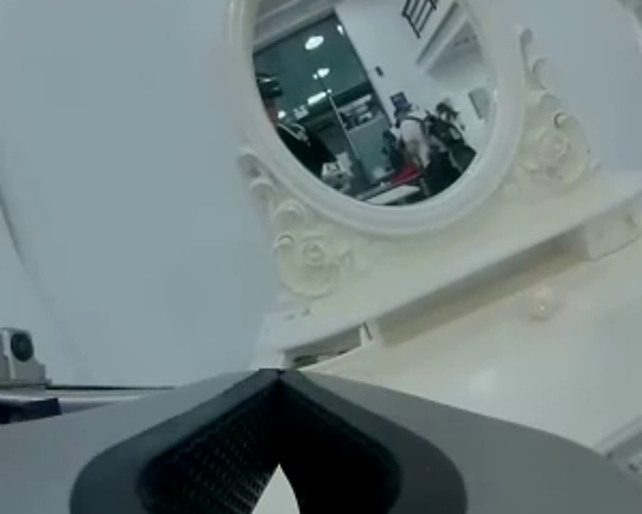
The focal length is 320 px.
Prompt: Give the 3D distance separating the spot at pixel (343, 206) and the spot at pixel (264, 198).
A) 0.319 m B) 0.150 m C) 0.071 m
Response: B) 0.150 m

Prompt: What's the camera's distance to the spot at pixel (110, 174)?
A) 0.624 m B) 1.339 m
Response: A) 0.624 m

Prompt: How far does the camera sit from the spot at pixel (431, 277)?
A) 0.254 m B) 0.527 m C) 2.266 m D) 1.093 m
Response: B) 0.527 m

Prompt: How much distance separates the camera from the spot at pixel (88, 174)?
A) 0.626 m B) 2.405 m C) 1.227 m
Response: A) 0.626 m

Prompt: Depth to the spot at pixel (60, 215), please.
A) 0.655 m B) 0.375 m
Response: A) 0.655 m

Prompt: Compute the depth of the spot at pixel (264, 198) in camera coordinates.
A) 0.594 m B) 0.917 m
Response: A) 0.594 m

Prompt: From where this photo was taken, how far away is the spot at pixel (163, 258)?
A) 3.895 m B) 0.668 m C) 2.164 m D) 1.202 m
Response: B) 0.668 m

